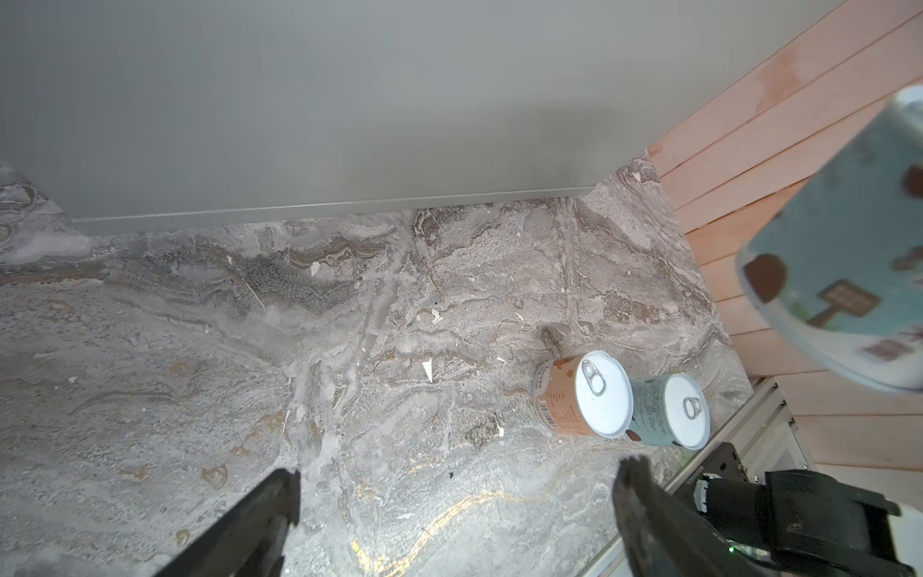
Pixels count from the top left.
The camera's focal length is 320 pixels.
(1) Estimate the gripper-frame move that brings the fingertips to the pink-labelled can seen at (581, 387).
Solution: right: 5 in; down: 4 in; forward: 7 in
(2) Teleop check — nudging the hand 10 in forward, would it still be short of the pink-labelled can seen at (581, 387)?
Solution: no
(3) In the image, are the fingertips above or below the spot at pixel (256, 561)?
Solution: above
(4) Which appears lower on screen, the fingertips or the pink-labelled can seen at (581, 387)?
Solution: the fingertips
